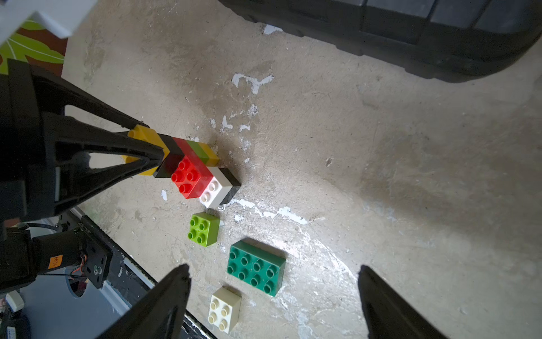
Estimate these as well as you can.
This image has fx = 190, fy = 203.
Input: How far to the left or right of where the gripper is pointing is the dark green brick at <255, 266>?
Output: Left: 17 mm
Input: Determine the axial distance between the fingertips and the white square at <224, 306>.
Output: Approx. 71 mm
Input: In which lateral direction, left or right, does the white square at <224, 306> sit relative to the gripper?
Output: Left
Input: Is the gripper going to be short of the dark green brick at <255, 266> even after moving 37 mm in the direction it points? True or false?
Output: True
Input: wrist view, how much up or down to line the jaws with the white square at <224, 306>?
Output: Down: 150 mm
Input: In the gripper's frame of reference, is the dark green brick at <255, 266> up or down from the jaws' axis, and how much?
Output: Down: 94 mm
